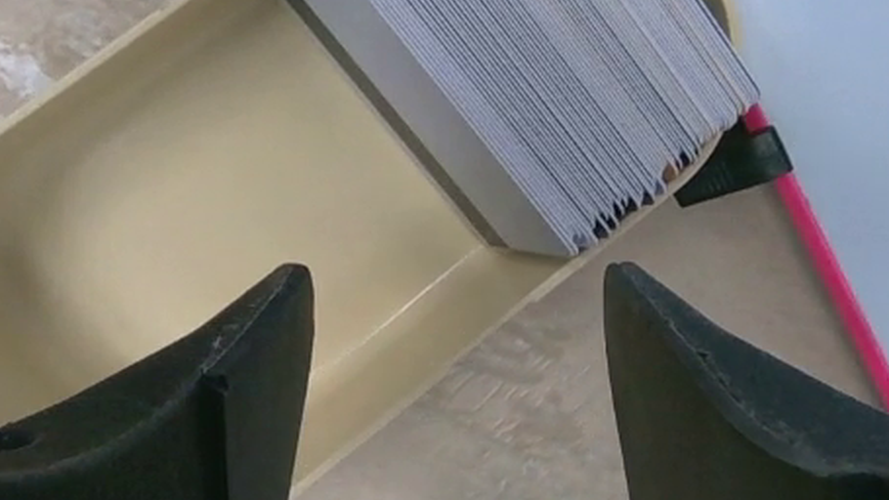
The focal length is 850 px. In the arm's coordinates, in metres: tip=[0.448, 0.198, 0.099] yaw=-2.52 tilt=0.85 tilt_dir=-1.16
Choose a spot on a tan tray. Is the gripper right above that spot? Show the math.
Tan tray: pixel (204, 166)
Spot straight below the gripper: (392, 230)
Offset right in the picture ≈ -0.048 m
Offset up in the picture ≈ 0.017 m
Picture right, in the arm's axes = (cos(yaw), sin(yaw)) = (cos(-2.52), sin(-2.52)) = (-0.813, -0.582)
Picture up, in the arm's axes = (-sin(yaw), cos(yaw)) = (0.582, -0.813)
Move = offset right × picture right + offset up × picture up = -0.048 × (-0.813, -0.582) + 0.017 × (0.582, -0.813) = (0.049, 0.014) m
New position = tip + move = (0.448, 0.198) + (0.049, 0.014) = (0.497, 0.212) m
Length of the move = √(0.049² + 0.014²) = 0.051 m
Lined up (within 0.02 m)? 0.051 ≥ 0.02, so no
